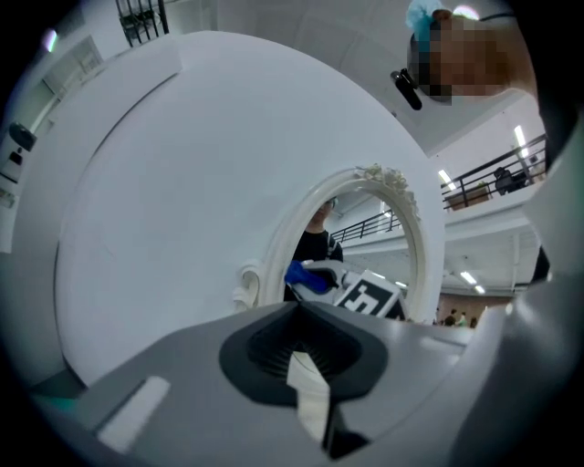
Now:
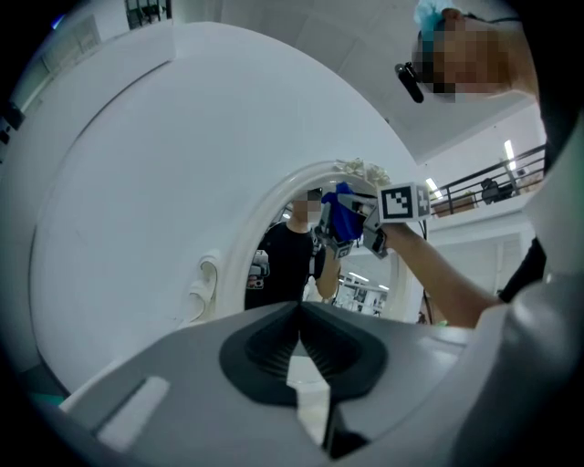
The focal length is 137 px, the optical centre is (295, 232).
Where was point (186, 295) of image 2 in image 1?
[228, 302]
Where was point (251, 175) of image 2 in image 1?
[281, 188]
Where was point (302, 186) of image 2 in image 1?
[328, 195]
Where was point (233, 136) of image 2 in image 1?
[258, 150]
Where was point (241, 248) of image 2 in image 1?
[279, 257]
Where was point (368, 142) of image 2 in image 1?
[382, 145]
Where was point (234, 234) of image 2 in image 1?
[270, 244]
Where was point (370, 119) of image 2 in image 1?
[382, 120]
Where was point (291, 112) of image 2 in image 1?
[308, 121]
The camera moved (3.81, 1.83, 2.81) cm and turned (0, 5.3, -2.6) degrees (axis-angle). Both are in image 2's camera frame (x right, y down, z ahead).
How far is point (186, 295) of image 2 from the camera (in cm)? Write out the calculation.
In image 1: (228, 302)
Lens distortion: too large to triangulate
Depth by eye ≈ 20.4 cm
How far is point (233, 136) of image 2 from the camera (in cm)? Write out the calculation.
In image 1: (258, 150)
Lens distortion: too large to triangulate
Depth by eye ≈ 27.7 cm
